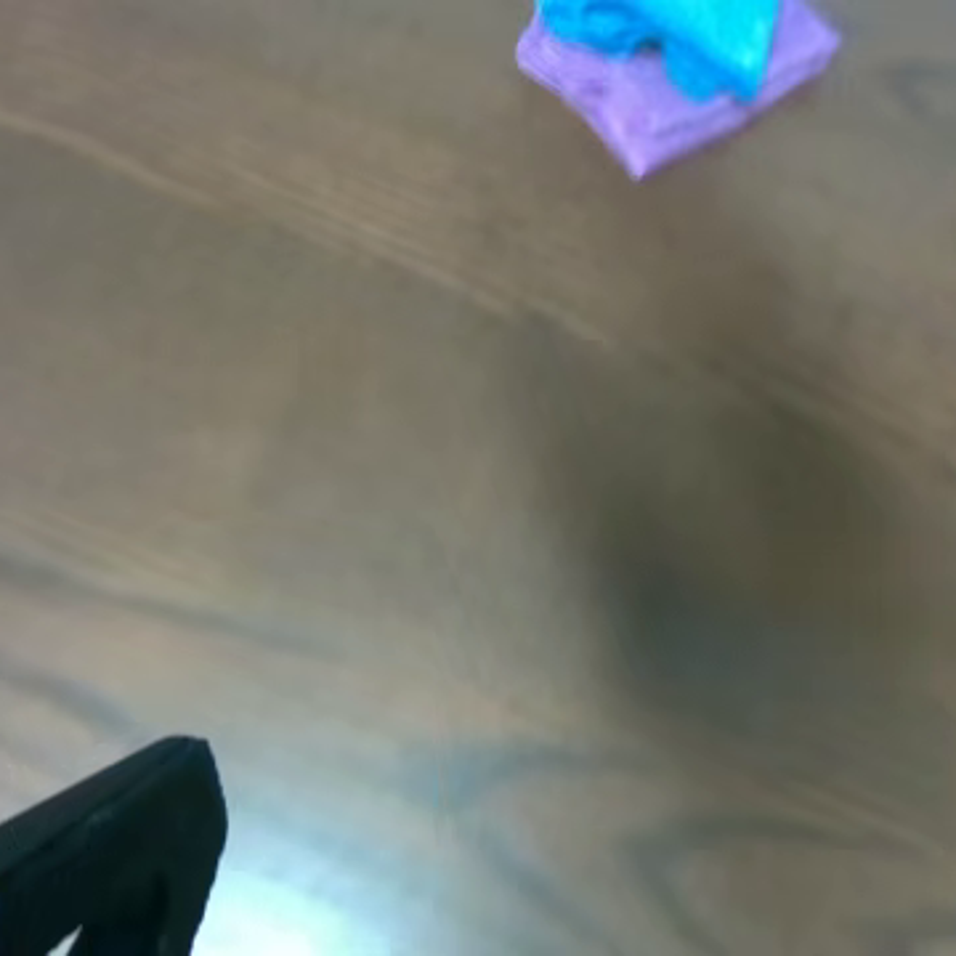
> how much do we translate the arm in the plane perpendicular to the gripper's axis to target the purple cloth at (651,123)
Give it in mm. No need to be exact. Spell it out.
Twenty-two millimetres to the right, then forty-one millimetres up
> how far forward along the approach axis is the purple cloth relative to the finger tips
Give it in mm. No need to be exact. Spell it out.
Four hundred twenty-one millimetres
